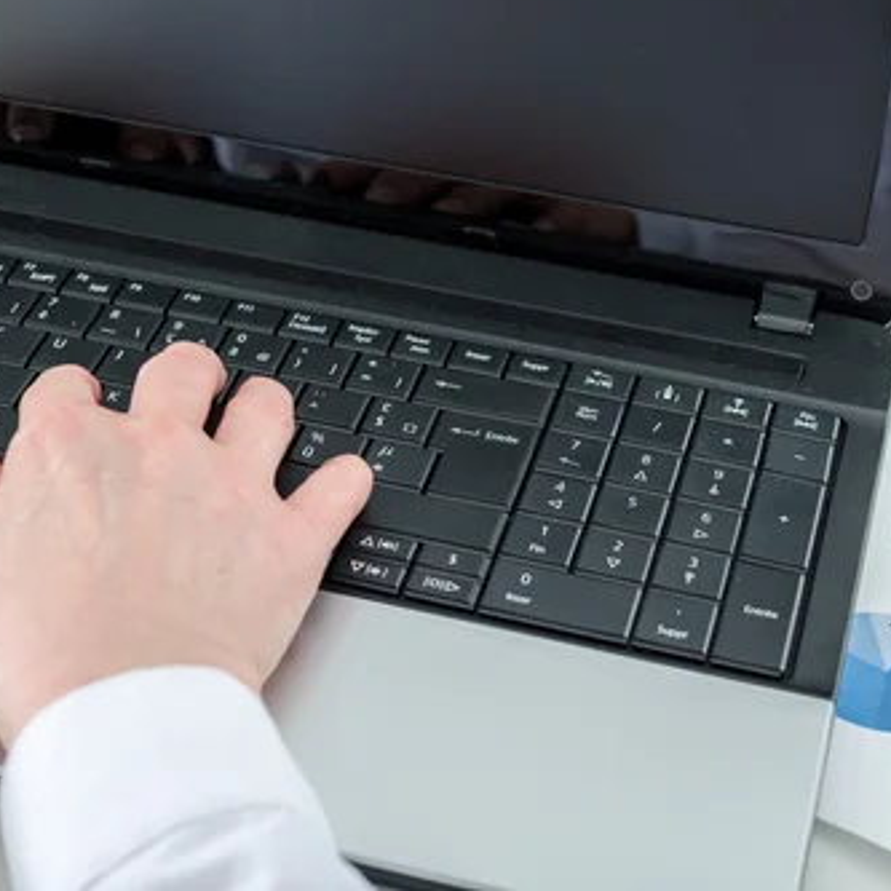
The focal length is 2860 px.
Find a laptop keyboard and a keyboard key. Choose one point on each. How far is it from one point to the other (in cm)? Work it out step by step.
Laptop keyboard: at (405, 400), depth ≈ 76.0 cm
Keyboard key: at (560, 600), depth ≈ 69.6 cm
Offset in the image plane ≈ 6.0 cm
Depth offset = 76.0 − 69.6 = 6.4 cm
Total distance = √(offset in the image plane² + depth offset²) = √(6.0² + 6.4²) = 8.8 cm
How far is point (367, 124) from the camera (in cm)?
81.9
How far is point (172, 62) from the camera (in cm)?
83.4
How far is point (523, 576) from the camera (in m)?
0.703
